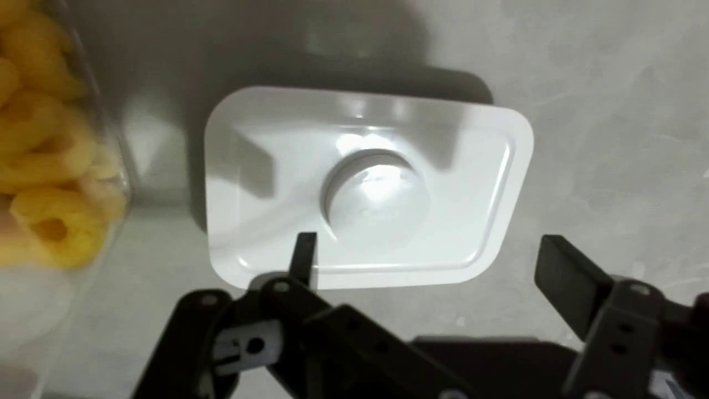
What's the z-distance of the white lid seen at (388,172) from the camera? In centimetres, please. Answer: It's about 20.6 centimetres away.
